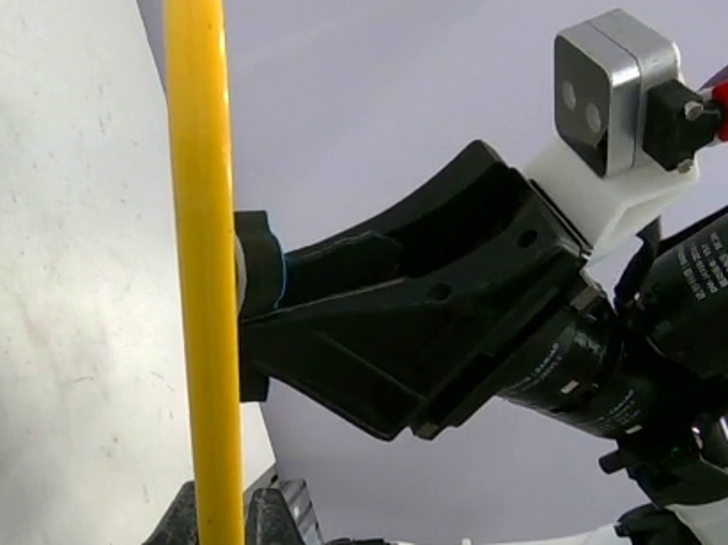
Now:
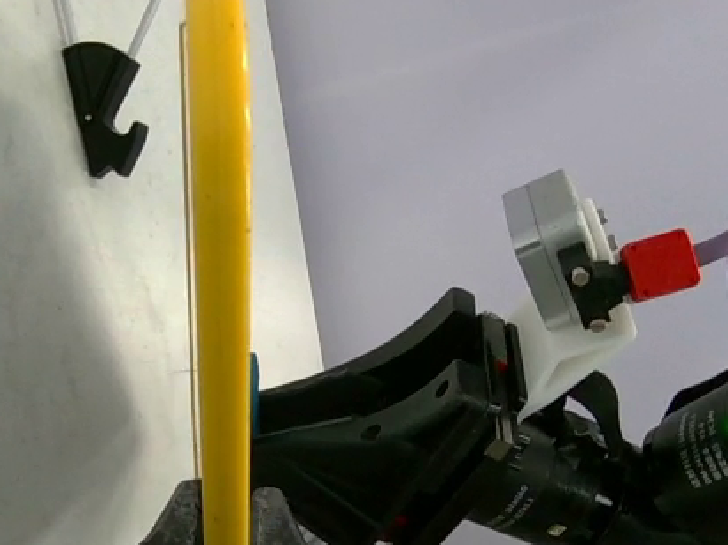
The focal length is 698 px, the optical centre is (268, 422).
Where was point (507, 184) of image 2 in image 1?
[397, 149]
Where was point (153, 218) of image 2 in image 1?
[22, 235]
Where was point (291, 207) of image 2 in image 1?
hidden
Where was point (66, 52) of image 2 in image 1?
out of view
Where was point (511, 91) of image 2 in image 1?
[387, 56]
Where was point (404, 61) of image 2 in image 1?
[281, 38]
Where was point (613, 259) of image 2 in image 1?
moved
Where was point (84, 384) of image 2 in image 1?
out of view
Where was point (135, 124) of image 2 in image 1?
out of view
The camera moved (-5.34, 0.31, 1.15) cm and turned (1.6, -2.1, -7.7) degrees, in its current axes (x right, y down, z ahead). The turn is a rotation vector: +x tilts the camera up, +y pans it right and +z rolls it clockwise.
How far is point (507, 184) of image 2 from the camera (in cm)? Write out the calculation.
Same point in image 1: (397, 149)
Lens distortion: small
Corrected for the turn = (397, 149) rotated by (-1.6, 2.1, 7.7) degrees = (456, 190)
Parallax in x = 456 − 507 = -51 px
Pixels from centre = 456 − 268 = 188 px
Depth = (focal length × move right − pixels from centre × move ahead) ÷ parallax = (698 × (-5.34) − 188 × 1.15) ÷ (-51) = (-3727.32 − 216.2) ÷ (-51) = -3943.52 ÷ (-51) = 77.3 cm
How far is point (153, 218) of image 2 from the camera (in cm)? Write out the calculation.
Same point in image 1: (22, 235)
Lens distortion: small
Corrected for the turn = (22, 235) rotated by (-1.6, 2.1, 7.7) degrees = (77, 229)
Parallax in x = 77 − 153 = -76 px
Pixels from centre = 77 − 268 = -191 px
Depth = (focal length × move right − pixels from centre × move ahead) ÷ parallax = (698 × (-5.34) − (-191) × 1.15) ÷ (-76) = (-3727.32 − (-219.65)) ÷ (-76) = -3507.67 ÷ (-76) = 46.2 cm
